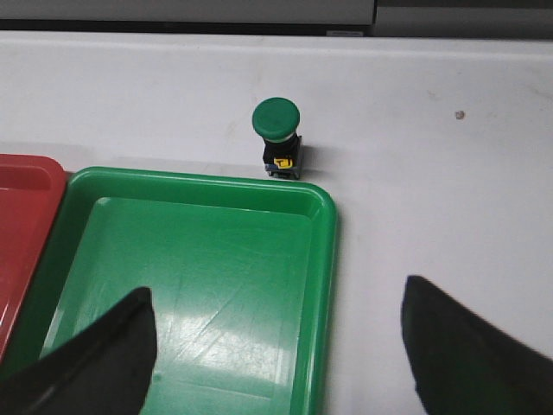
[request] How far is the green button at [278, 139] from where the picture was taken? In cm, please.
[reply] That's 33.2 centimeters.
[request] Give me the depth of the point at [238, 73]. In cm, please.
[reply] It's about 45.5 centimeters away.
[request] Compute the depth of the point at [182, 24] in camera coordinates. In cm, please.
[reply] 49.2 centimeters.
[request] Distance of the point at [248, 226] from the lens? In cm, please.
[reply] 37.8 centimeters, roughly.
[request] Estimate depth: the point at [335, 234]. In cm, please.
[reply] Depth: 34.5 centimeters.
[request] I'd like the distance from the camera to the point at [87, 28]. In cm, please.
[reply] 51.7 centimeters or so.
